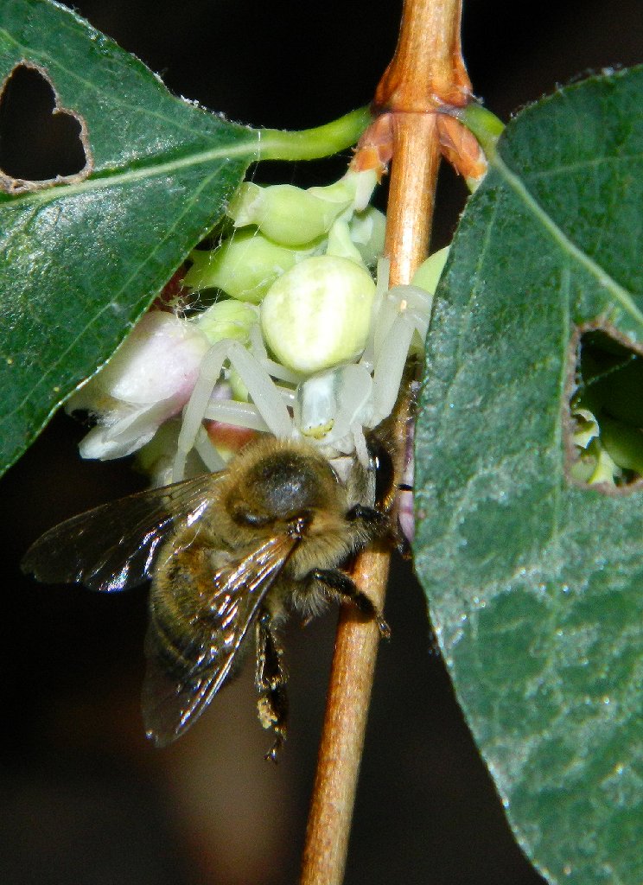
The flower bud cluster at pixel (256, 291): more than 4.6 centimetres from the lens or not? (Y/N)
Y
Estimate the distance between the camera and the white crab spider at pixel (312, 395). A rough figure will do. Spell it out.
Six centimetres
Roughly how far is the honey bee at pixel (224, 569) from the flower bud cluster at pixel (256, 291) in the actual scene? A rough figure will do. Spell it out.
One centimetre
How far does the white flower at pixel (141, 385) lie from the point of view of this shot? A rough figure will do. Spell it out.
Six centimetres
Determine the distance from the white crab spider at pixel (312, 395) to the spot at pixel (461, 372). A rough figure will do. Spell it out.
One centimetre
